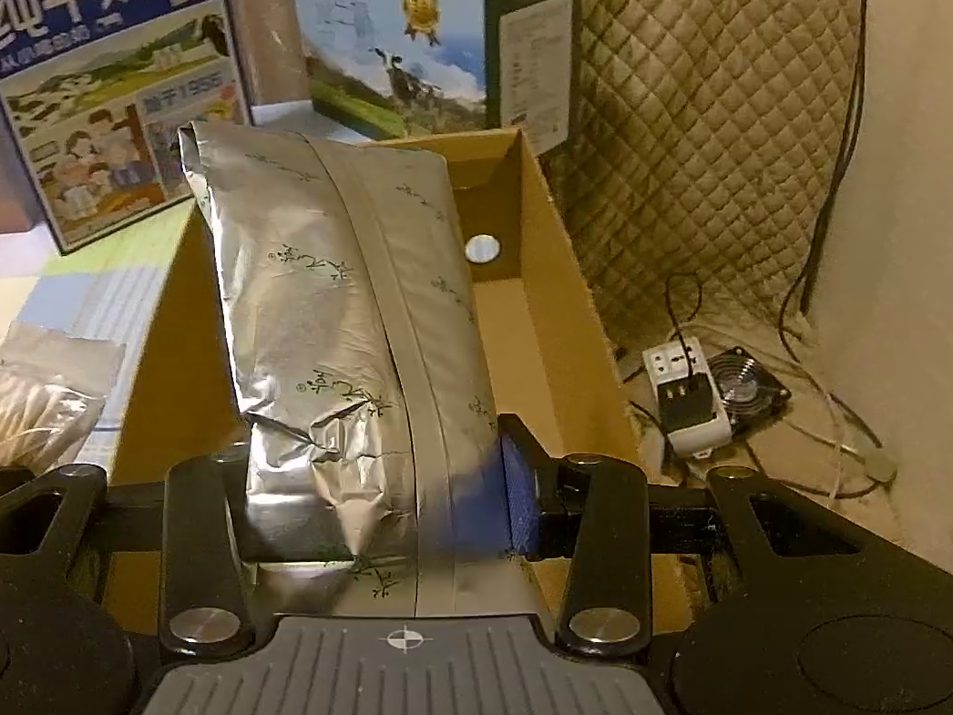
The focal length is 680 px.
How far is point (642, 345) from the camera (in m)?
0.86
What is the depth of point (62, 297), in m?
0.55
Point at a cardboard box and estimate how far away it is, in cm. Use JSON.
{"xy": [433, 28], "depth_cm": 54.0}
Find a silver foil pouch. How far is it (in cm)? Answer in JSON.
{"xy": [377, 485], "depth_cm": 10.2}
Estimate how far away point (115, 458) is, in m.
0.26
